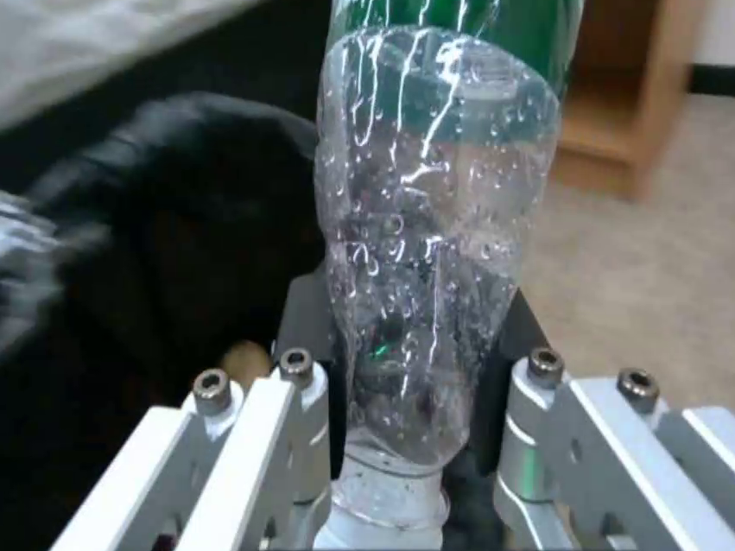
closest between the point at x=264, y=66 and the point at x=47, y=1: The point at x=47, y=1.
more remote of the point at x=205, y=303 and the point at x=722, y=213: The point at x=722, y=213.
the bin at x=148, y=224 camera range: 26.6 centimetres.
